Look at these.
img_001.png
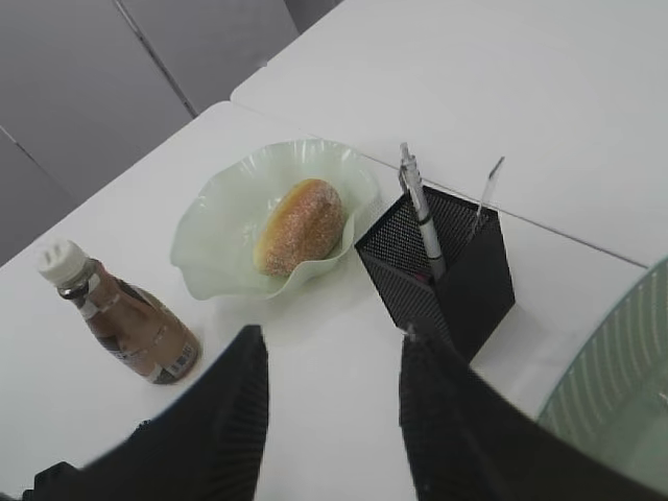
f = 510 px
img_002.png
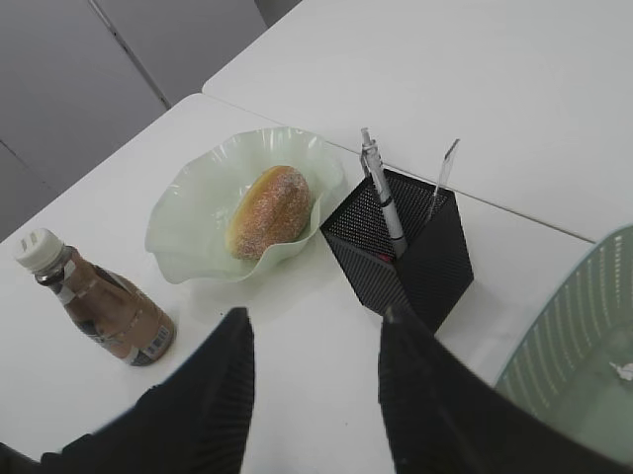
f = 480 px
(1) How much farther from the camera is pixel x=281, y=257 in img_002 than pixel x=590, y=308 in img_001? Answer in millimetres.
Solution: 83 mm
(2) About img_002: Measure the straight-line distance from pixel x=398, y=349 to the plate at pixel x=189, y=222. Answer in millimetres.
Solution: Approx. 487 mm
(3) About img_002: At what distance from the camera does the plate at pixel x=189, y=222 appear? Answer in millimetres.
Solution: Approx. 556 mm
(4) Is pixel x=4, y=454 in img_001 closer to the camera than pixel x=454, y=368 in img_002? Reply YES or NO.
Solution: NO
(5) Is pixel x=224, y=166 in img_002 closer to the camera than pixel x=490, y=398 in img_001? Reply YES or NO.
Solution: NO
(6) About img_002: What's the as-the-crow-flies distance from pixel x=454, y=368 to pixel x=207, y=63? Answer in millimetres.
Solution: Approx. 1470 mm
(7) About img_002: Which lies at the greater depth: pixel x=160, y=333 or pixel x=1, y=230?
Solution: Pixel x=1, y=230
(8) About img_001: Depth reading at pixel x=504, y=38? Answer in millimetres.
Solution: Approx. 668 mm
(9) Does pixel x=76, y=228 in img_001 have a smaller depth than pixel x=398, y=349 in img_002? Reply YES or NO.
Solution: NO
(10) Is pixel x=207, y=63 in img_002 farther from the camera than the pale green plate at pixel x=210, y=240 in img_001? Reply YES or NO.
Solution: YES
